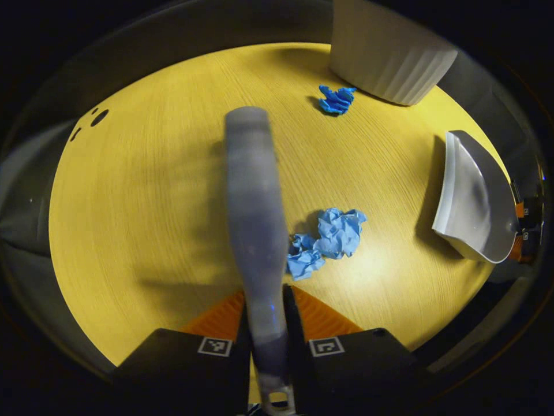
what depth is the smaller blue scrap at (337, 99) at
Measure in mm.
The camera sees the smaller blue scrap at (337, 99) at a depth of 174 millimetres.

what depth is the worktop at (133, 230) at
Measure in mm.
The camera sees the worktop at (133, 230) at a depth of 142 millimetres.

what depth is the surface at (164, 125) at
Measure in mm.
The camera sees the surface at (164, 125) at a depth of 172 millimetres.

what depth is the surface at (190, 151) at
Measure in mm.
The camera sees the surface at (190, 151) at a depth of 164 millimetres.

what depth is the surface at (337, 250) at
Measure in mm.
The camera sees the surface at (337, 250) at a depth of 135 millimetres.

